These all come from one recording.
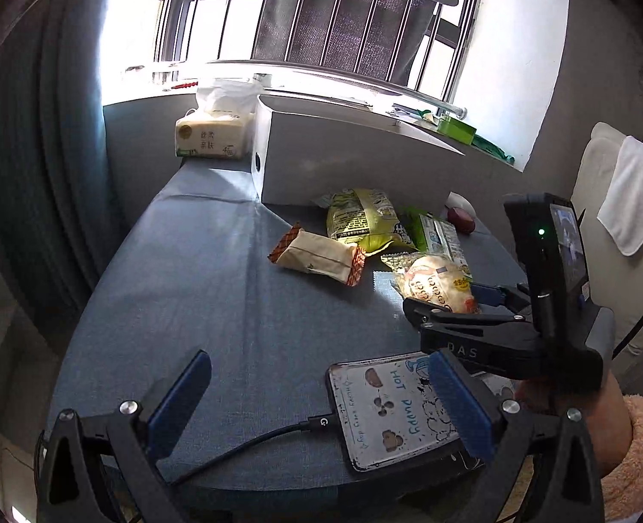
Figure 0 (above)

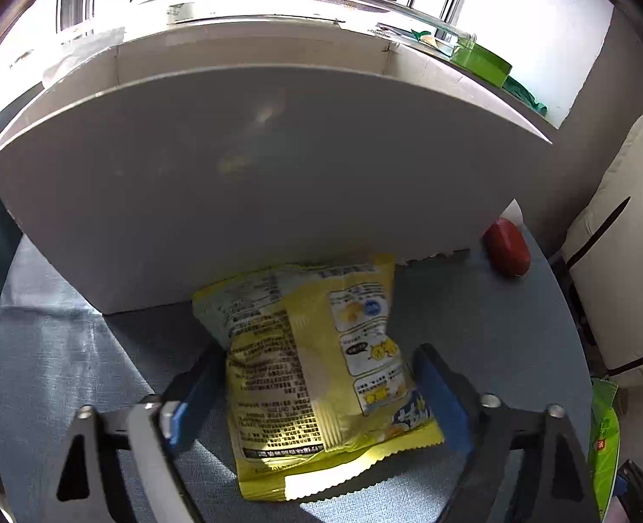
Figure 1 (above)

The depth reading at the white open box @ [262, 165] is 7.9 cm.
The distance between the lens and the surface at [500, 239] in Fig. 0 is 76.4 cm.
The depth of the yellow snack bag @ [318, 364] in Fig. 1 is 8.9 cm.
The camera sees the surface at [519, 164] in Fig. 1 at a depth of 11.6 cm.
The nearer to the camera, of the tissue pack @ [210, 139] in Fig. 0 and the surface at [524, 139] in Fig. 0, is the tissue pack @ [210, 139] in Fig. 0.
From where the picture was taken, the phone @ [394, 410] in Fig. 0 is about 14.3 cm away.
